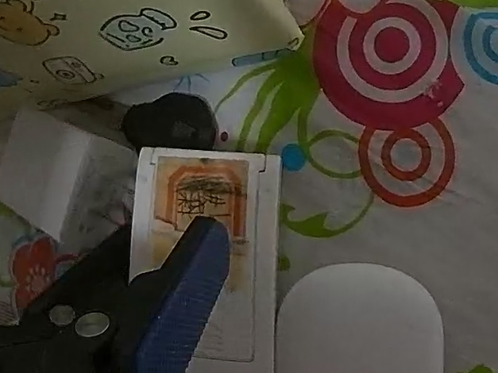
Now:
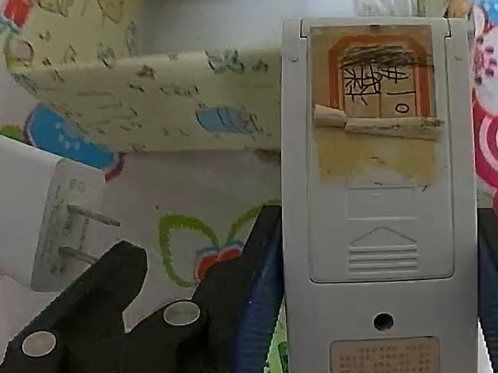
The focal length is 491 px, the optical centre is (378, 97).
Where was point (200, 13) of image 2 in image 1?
out of view
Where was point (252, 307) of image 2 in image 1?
on the gripper
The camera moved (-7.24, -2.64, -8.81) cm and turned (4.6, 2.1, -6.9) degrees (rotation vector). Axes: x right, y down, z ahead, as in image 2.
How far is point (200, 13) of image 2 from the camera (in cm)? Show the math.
Match in image 1: out of view, so can't triangulate
Depth: about 28.4 cm
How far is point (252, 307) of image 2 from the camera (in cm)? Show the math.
Match in image 1: it moves with the camera, so can't triangulate
Depth: about 8.4 cm
